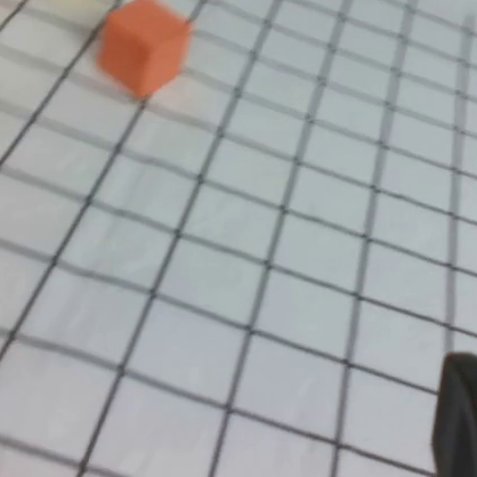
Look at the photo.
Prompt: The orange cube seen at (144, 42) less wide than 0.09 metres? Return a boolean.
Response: true

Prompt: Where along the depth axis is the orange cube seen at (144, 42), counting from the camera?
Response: The orange cube seen at (144, 42) sits about 35.2 centimetres away.

